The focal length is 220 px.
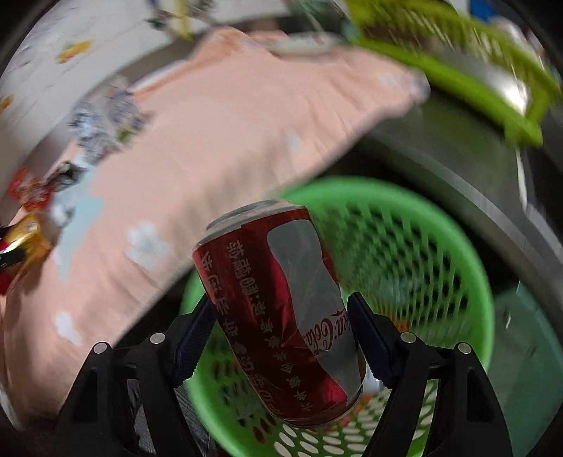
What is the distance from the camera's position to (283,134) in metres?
0.204

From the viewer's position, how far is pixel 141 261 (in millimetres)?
159

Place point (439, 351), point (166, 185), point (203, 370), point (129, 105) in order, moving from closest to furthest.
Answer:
point (439, 351)
point (203, 370)
point (166, 185)
point (129, 105)

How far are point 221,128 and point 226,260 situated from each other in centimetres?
19.0

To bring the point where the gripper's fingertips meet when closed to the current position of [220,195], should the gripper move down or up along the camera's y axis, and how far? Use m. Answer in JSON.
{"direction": "up", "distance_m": 0.076}

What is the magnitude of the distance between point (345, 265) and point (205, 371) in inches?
8.99

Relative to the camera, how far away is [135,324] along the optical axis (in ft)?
0.553

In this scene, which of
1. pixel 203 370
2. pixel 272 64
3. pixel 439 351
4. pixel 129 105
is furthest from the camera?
pixel 272 64

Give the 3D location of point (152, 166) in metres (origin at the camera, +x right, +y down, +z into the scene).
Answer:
(-0.141, -0.080, 0.199)

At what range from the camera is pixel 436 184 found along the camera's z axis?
0.171m

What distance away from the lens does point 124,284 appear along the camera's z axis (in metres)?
0.151

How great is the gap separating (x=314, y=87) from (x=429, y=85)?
179 millimetres

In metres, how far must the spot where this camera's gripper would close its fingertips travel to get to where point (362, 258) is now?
0.181

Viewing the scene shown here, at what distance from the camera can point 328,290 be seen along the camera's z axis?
8.8 cm

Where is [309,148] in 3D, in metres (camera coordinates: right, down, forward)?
(0.031, -0.099, 0.219)

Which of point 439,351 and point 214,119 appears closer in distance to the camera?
point 439,351

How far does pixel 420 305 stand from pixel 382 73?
343 millimetres

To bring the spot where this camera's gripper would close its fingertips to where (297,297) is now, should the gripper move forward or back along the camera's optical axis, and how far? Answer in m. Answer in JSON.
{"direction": "back", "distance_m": 0.050}

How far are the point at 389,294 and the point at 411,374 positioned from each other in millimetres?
266

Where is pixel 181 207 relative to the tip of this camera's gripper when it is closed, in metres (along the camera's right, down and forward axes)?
(-0.087, -0.063, 0.041)

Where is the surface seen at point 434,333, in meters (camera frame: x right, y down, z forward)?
(0.176, 0.108, 0.184)

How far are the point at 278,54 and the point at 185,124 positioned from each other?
1.000 ft

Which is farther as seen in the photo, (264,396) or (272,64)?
(272,64)

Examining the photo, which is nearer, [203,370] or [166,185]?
[203,370]

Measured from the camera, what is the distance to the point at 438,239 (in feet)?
0.565

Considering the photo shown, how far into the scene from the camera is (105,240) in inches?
6.21

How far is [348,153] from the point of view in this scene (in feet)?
0.771
